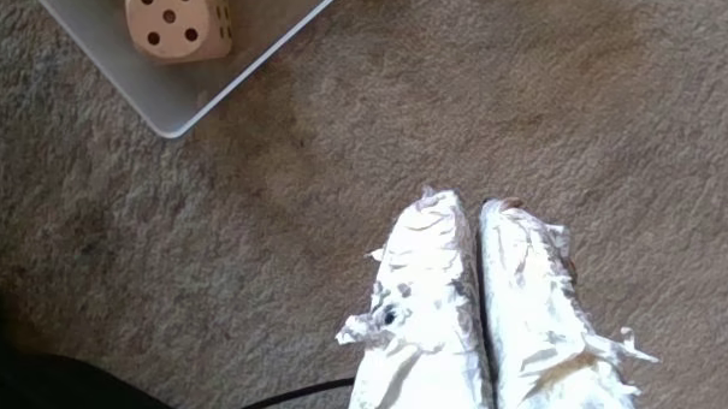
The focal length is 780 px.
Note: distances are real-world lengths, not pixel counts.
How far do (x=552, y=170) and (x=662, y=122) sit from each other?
0.244 ft

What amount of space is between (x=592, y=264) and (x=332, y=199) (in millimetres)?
178

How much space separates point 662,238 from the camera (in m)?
0.501

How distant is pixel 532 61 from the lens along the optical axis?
0.485 meters

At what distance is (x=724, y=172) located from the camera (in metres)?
0.489

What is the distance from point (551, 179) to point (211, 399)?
11.10 inches

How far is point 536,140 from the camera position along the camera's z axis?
1.621 feet

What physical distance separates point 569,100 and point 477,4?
83 mm

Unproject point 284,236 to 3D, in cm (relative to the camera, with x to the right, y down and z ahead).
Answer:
(-5.3, 2.2, 52.0)

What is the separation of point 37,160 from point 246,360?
7.52 inches

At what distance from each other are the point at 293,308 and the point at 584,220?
0.204 metres

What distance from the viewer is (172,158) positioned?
516 mm

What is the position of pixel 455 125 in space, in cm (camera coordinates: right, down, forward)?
(5.8, -4.9, 49.6)

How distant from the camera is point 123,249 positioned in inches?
20.93

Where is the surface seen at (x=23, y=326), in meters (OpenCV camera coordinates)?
(-0.239, 0.087, 0.549)

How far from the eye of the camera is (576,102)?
1.599 feet

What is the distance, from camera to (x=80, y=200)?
527 mm

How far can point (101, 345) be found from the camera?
1.795ft
